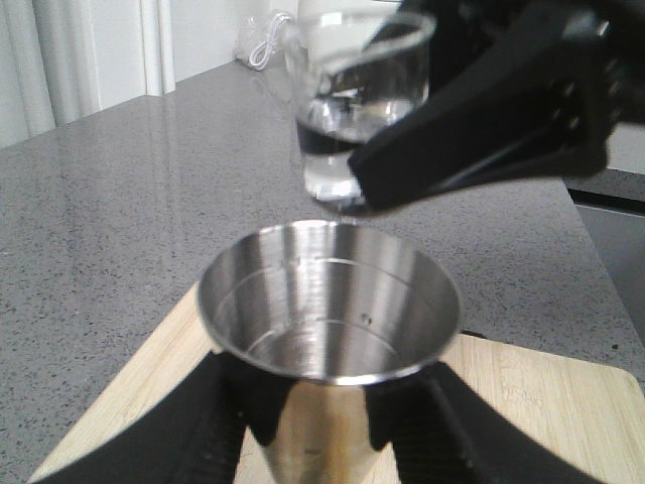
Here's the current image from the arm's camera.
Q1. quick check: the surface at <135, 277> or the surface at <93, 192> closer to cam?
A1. the surface at <135, 277>

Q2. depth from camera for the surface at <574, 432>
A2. 25.5cm

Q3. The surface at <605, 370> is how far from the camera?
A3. 29.7cm

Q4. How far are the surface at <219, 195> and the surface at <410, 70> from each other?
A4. 38.1cm

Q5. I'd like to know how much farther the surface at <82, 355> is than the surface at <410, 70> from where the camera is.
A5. 14.7cm

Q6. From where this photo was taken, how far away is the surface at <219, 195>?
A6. 50.2cm

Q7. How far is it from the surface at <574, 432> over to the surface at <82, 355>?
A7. 27.2cm

